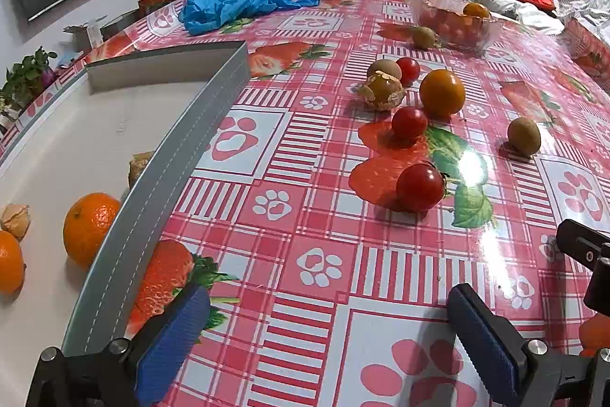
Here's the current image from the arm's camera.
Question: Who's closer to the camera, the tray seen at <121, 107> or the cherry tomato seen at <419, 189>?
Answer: the cherry tomato

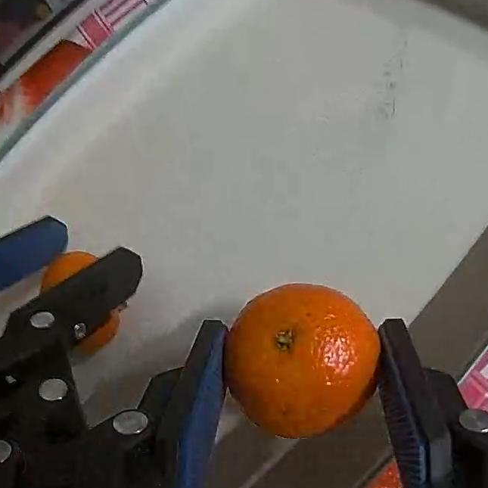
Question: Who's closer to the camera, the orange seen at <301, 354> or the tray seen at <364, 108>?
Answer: the orange

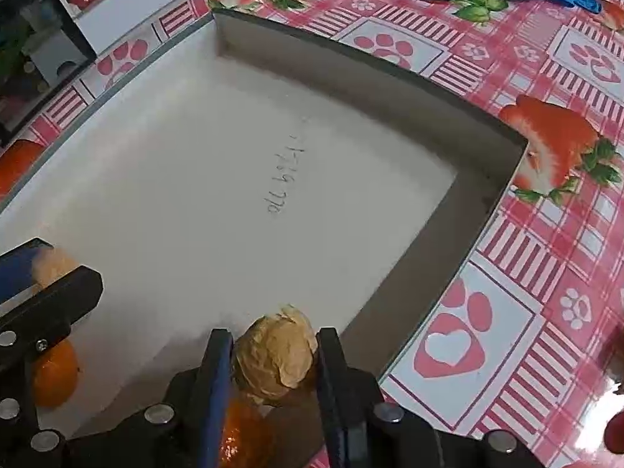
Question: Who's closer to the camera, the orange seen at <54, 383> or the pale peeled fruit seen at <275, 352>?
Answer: the pale peeled fruit

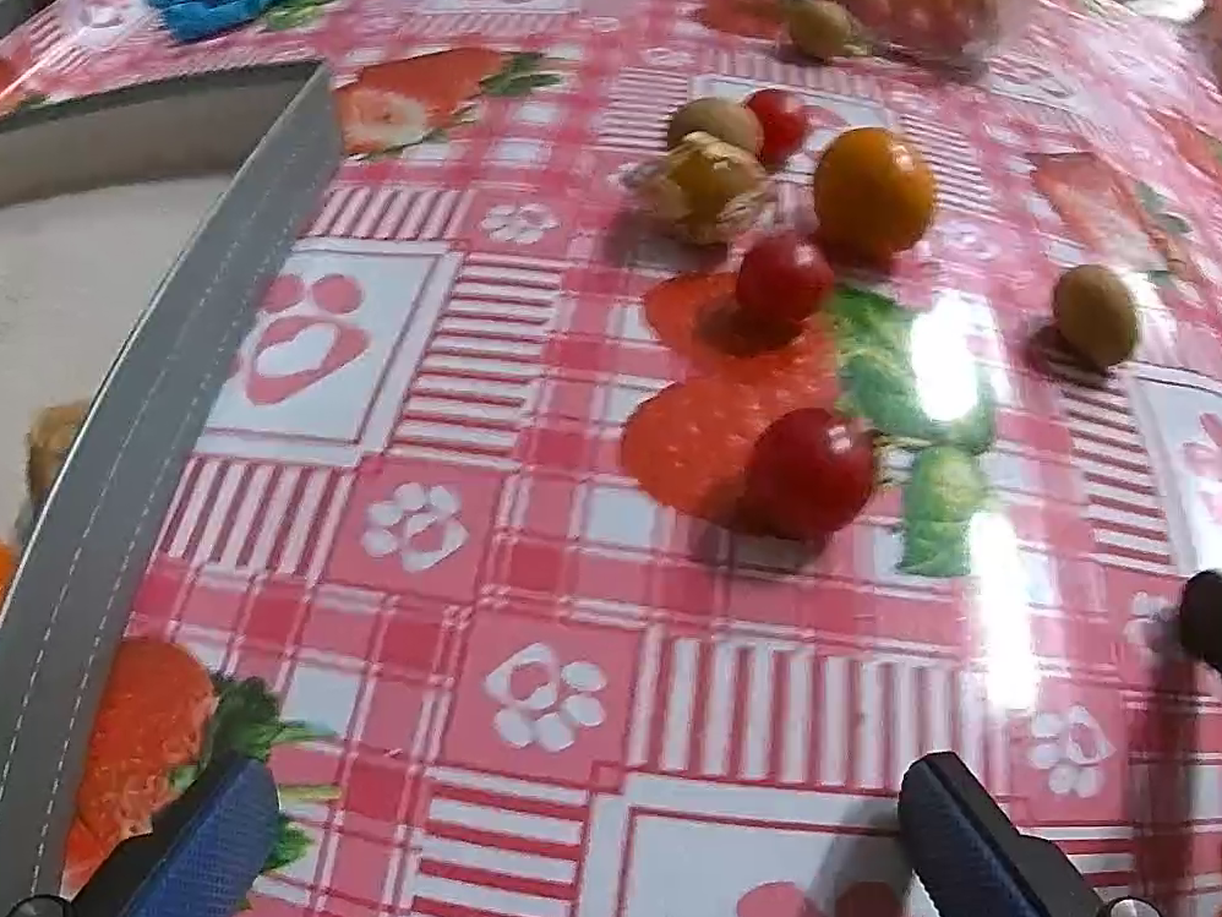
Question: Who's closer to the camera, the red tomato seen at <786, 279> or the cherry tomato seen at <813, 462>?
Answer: the cherry tomato

